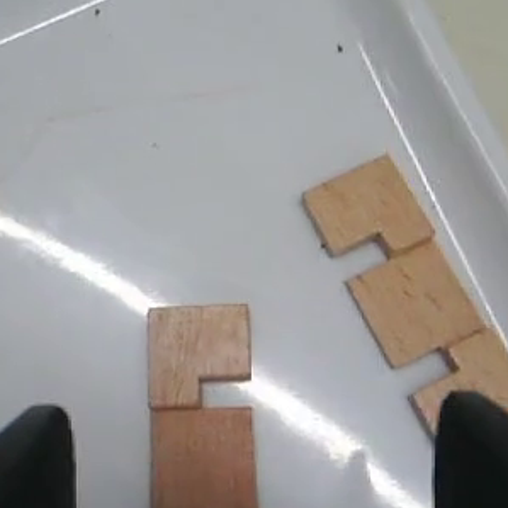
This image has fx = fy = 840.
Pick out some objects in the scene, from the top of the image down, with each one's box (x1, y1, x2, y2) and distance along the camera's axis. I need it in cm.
wooden block: [302, 155, 433, 257]; 21.5 cm
wooden block: [348, 241, 484, 367]; 21.0 cm
wooden block: [148, 304, 251, 409]; 20.8 cm

